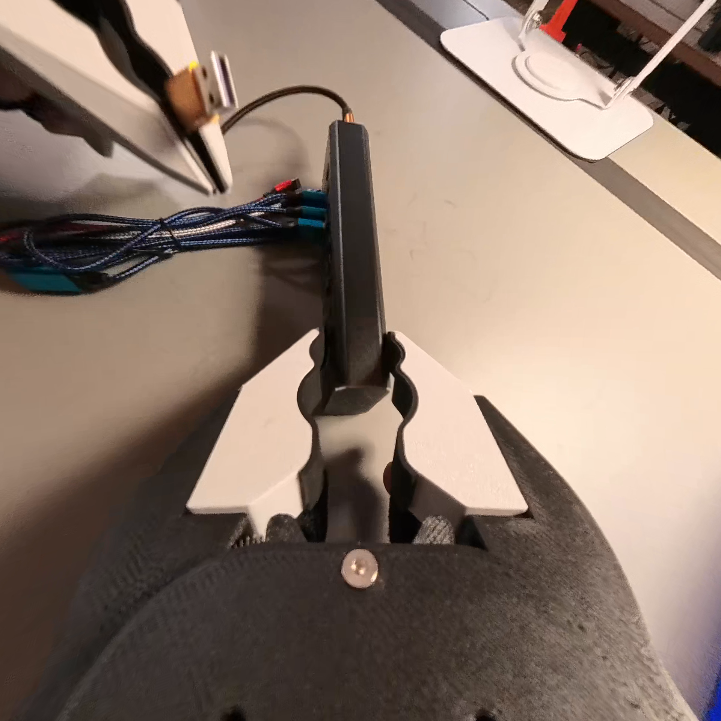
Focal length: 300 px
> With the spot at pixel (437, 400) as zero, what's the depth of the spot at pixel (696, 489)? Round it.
The difference in camera distance, the spot at pixel (696, 489) minus the spot at pixel (437, 400), is 9 cm.
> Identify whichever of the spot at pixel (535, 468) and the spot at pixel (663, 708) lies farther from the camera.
Between the spot at pixel (535, 468) and the spot at pixel (663, 708), the one lying at greater depth is the spot at pixel (535, 468).
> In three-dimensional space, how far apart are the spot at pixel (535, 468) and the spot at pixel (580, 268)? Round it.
The straight-line distance between the spot at pixel (535, 468) and the spot at pixel (580, 268) is 24 cm.
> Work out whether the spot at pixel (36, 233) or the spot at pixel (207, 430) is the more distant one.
Out of the spot at pixel (36, 233) and the spot at pixel (207, 430), the one further from the camera is the spot at pixel (36, 233).
